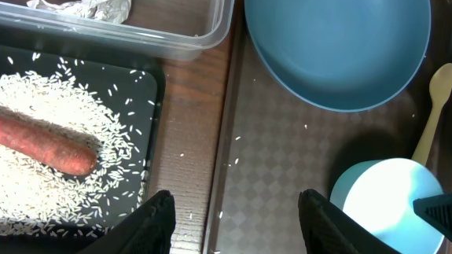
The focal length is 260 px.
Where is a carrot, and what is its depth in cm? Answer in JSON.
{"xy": [53, 150], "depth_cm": 21.1}
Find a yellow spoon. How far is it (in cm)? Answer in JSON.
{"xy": [442, 79], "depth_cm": 31.5}
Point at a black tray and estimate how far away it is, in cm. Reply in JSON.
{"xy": [301, 142], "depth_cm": 28.6}
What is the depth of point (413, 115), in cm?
31.5
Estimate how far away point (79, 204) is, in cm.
23.8
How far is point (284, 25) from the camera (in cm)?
28.0
